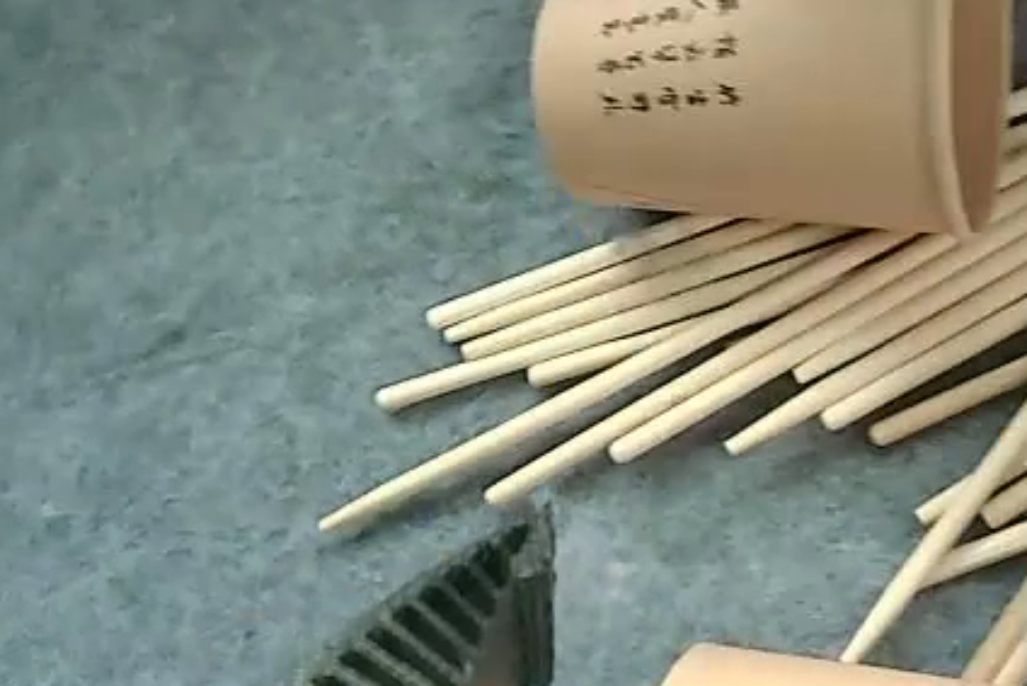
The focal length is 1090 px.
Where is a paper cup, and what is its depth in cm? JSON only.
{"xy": [800, 66], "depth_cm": 20.1}
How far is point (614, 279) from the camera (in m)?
0.264
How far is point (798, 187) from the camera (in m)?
0.216
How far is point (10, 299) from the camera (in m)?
0.315
